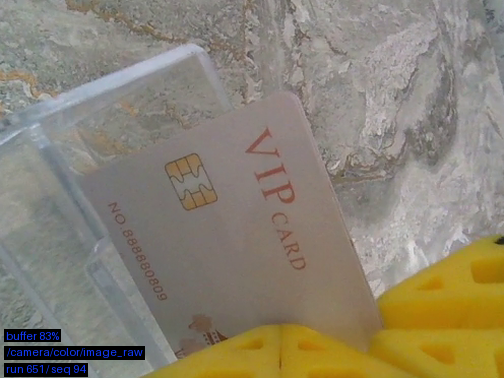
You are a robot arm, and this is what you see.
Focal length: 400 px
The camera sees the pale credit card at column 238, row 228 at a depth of 8.3 cm.
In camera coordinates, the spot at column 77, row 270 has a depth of 12.0 cm.
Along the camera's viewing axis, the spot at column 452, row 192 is 30.7 cm out.
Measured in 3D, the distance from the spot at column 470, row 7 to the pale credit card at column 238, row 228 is 41.1 cm.
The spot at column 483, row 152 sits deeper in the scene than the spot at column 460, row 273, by 27.8 cm.
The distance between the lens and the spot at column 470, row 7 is 37.9 cm.
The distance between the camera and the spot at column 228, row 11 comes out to 17.0 cm.
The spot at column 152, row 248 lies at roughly 9.2 cm from the camera.
